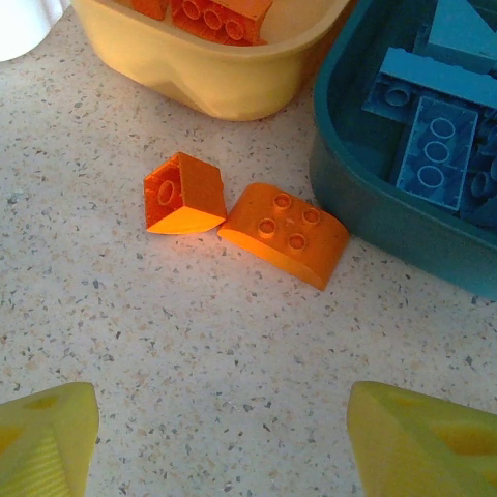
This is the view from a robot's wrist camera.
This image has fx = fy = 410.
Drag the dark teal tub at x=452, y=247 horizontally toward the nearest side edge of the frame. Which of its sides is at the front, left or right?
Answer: Right
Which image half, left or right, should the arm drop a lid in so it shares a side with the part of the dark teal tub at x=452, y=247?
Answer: Right
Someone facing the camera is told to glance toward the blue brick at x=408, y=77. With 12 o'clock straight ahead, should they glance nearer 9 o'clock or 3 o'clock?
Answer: 9 o'clock
